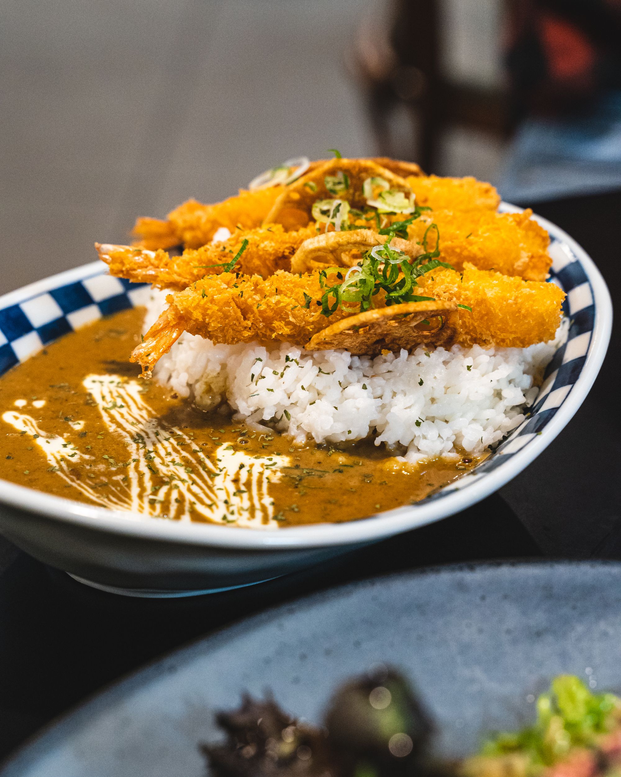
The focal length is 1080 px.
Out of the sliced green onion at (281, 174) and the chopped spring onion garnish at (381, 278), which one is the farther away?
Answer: The sliced green onion
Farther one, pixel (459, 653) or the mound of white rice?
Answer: The mound of white rice
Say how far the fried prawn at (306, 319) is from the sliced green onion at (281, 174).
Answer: 10.2 cm
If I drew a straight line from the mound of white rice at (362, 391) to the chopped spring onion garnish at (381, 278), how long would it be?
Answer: 3.6 cm
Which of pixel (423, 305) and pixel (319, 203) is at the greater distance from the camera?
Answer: Pixel (319, 203)
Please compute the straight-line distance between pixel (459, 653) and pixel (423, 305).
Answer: 11.2 cm
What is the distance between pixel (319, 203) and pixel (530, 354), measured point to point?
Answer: 9.4 cm
